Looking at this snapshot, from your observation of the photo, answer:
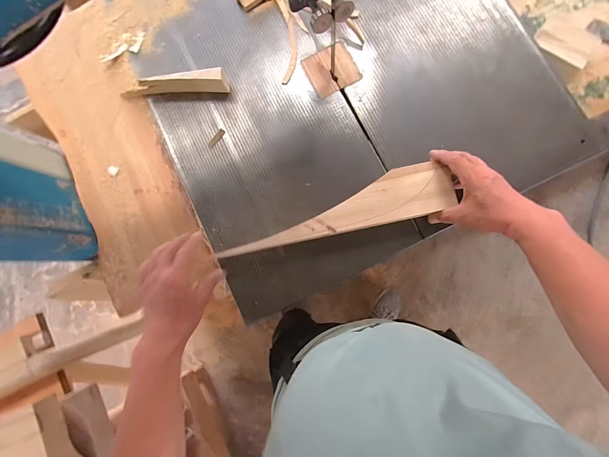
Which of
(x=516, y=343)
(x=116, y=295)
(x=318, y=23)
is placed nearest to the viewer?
(x=318, y=23)

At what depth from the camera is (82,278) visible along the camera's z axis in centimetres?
58.9

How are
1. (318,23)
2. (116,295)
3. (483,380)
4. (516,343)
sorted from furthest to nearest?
(516,343) → (116,295) → (318,23) → (483,380)

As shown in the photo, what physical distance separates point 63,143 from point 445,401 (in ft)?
2.371

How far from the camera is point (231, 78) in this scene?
1.792ft

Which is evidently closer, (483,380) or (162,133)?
(483,380)

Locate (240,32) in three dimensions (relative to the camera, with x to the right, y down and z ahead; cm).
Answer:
(-12.2, -37.5, 55.9)

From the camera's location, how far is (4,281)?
1.402 meters

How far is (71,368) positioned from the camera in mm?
691

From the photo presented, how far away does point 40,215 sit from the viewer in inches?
17.55

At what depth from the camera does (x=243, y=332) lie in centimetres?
133.5

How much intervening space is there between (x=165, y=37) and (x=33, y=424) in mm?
726

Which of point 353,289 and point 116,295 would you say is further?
point 353,289

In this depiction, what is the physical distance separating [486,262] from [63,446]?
149.3 cm

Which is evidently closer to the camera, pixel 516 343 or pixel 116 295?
pixel 116 295

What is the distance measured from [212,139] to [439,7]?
1.581 ft

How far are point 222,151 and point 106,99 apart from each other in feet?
0.860

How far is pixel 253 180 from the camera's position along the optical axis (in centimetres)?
52.0

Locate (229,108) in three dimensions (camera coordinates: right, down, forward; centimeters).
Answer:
(-13.9, -22.2, 54.2)

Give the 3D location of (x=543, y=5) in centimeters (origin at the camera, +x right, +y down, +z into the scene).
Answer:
(52.7, -49.1, 64.3)

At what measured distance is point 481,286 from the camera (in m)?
1.321

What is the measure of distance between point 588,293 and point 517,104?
33.9 cm

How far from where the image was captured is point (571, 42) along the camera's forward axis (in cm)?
58.6
